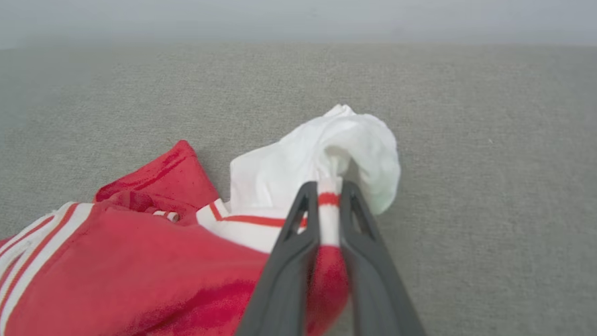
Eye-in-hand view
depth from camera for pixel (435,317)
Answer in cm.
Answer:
The depth is 19.4 centimeters.
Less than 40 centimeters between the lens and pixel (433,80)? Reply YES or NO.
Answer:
YES
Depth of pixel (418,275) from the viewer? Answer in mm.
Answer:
Looks like 208 millimeters.
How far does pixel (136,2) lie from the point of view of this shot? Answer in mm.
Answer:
Around 541 millimeters.
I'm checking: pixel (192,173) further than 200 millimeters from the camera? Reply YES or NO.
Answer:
YES
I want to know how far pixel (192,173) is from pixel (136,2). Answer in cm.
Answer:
42.8 centimeters or so.
